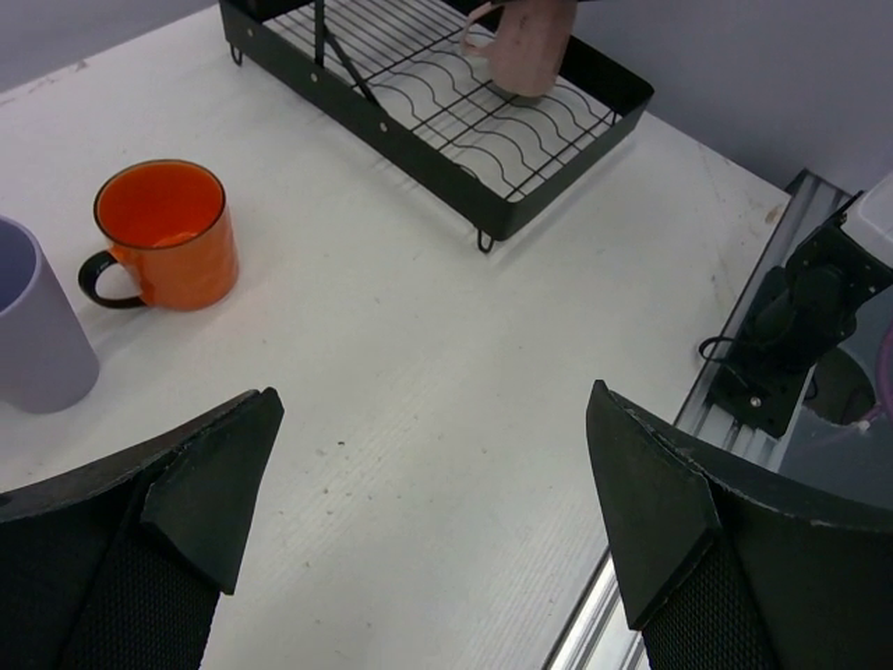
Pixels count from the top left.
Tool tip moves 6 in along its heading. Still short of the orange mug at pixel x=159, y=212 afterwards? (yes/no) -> Yes
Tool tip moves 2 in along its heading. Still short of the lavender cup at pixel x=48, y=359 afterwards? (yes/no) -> Yes
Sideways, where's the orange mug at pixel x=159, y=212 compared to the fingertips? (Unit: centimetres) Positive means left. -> +22.8
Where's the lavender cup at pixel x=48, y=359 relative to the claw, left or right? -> left
